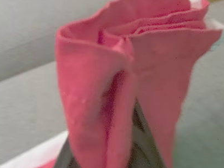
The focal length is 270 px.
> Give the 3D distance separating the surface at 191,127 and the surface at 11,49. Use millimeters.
Approximately 335 millimeters.
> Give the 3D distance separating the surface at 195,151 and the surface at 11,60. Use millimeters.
Approximately 345 millimeters.
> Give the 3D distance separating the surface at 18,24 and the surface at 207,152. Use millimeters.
Approximately 377 millimeters.
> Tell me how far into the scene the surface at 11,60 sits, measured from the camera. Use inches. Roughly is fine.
It's about 17 inches away.
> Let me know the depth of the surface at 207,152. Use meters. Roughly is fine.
About 0.19 meters from the camera.
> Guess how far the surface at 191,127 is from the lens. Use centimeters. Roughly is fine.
It's about 21 centimeters away.
